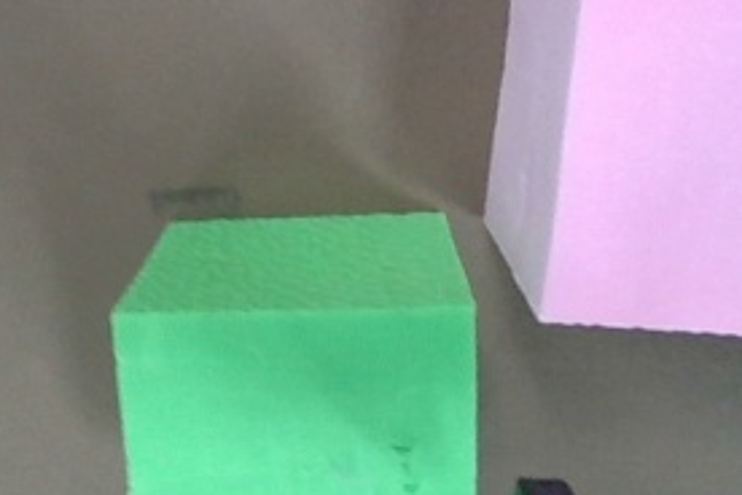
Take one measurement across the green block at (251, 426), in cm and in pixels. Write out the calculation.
Actual span ≈ 5.7 cm
Opposite edges: (125, 428), (475, 424)
Span in pixels = √((475 − 125)² + (428 − 424)²) = 350 px
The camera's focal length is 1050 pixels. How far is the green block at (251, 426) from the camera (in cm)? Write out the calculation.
Depth = focal length × actual span ÷ span in pixels = 1050 × 5.7 ÷ 350 = 17.1 cm
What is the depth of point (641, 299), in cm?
16.6
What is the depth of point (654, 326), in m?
0.166
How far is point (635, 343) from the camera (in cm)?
22.9
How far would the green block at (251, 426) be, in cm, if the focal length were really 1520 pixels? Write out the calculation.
Depth = focal length × actual span ÷ span in pixels = 1520 × 5.7 ÷ 350 = 24.8 cm
